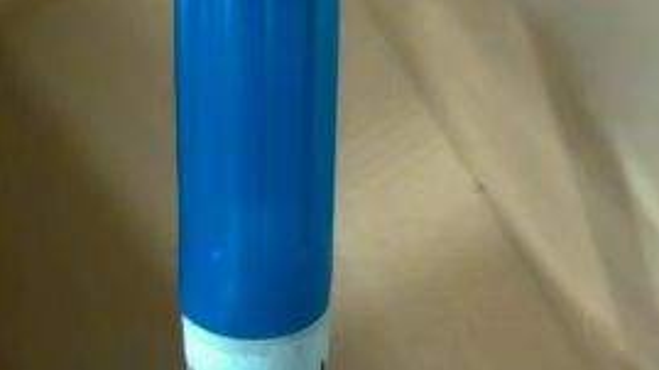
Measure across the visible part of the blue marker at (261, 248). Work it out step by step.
Real span ≈ 1.5 cm
Opposite edges: (180, 248), (331, 248)
Span in pixels = 331 − 180 = 151 px
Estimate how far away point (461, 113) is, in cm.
17.9
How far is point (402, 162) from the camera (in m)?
0.203
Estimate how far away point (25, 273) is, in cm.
20.5
